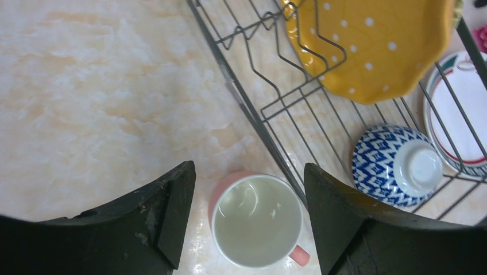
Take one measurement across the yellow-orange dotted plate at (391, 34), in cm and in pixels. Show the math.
True size ~ 16.2 cm
Opposite edges: (296, 52), (443, 52)
Size in the image = 443 - 296 = 147 px
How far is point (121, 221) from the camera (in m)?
0.066
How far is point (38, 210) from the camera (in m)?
0.261
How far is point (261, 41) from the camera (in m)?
0.330
